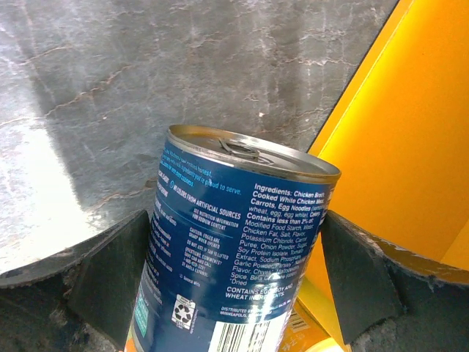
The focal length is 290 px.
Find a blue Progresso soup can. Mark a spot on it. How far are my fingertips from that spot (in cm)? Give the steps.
Where the fingertips would meet: at (234, 212), depth ≈ 14.9 cm
Blue Progresso soup can: at (242, 203), depth ≈ 9.5 cm
Forward = object depth - fingertip depth = 9.5 - 14.9 = -5.4 cm
Right of the fingertips ≈ 0.3 cm
Down from the fingertips ≈ -1.0 cm
Straight-line distance = √(forward² + right² + down²) = √((-5.4)² + 0.3² + (-1.0)²) = 5.5 cm
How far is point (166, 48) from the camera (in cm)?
14.9
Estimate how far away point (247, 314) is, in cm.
10.5
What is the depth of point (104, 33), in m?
0.136
